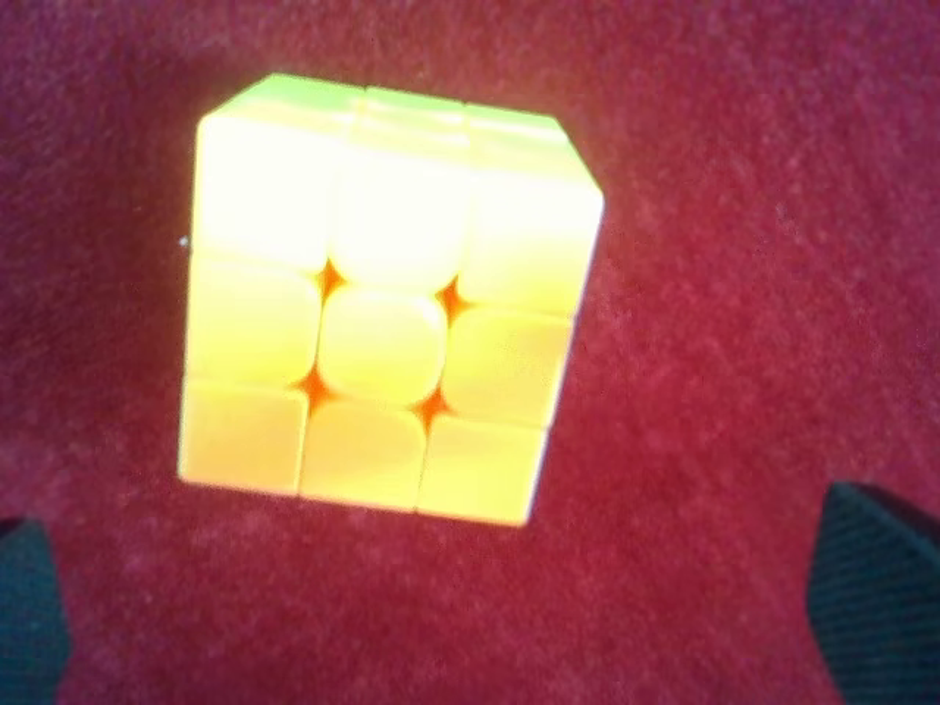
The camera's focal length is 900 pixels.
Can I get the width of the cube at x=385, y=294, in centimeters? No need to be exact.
6cm
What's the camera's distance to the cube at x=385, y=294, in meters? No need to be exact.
0.13m
